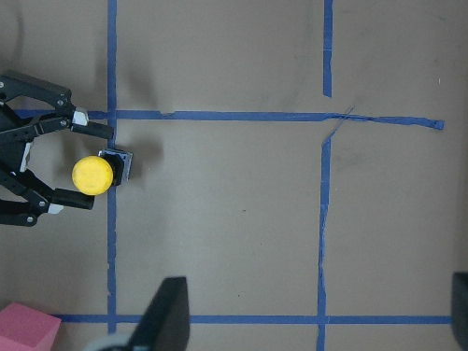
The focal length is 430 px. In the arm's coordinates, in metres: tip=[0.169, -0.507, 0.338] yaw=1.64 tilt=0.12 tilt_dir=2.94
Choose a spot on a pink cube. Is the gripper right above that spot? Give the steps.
Pink cube: pixel (20, 328)
Going straight down, the gripper lands at: (289, 182)
Error right in the image ~ -0.291 m
Error up in the image ~ -0.147 m
Image right, in the arm's axes = (cos(yaw), sin(yaw)) = (cos(1.64), sin(1.64)) = (-0.069, 0.998)
Image up, in the arm's axes = (-sin(yaw), cos(yaw)) = (-0.998, -0.069)
Move = error right * image right + error up * image up = -0.291 * (-0.069, 0.998) + (-0.147) * (-0.998, -0.069) = (0.167, -0.280) m
Target = tip + move = (0.169, -0.507) + (0.167, -0.280) = (0.336, -0.787) m
Distance to move = sqrt(0.167**2 + (-0.280)**2) = 0.326 m
Lined up (within 0.02 m)? 0.326 >= 0.02, so no
